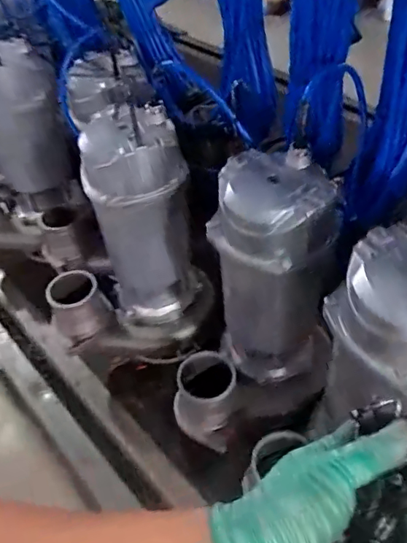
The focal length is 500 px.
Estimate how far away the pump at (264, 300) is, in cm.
58.7
